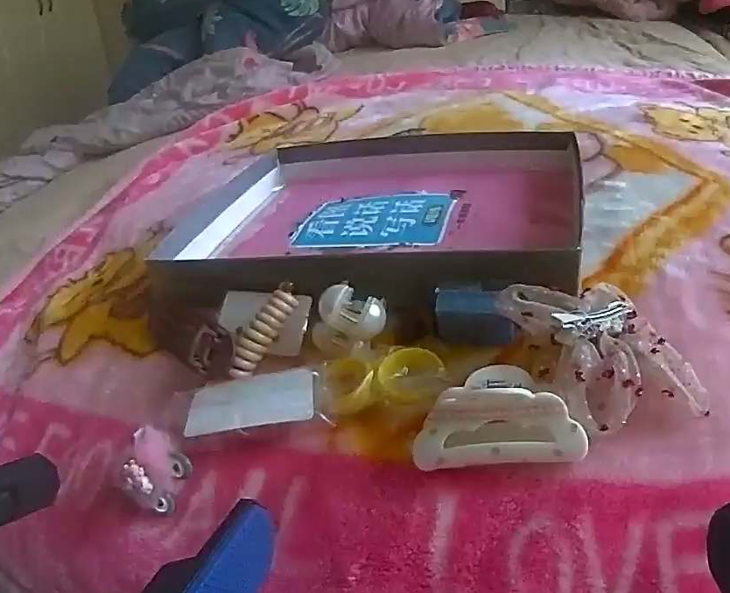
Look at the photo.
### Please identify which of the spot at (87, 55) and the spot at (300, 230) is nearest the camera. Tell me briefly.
Closer: the spot at (300, 230)

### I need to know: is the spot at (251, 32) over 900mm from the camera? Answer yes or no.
Yes

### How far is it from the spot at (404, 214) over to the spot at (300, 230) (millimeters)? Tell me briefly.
About 87mm, straight-line.

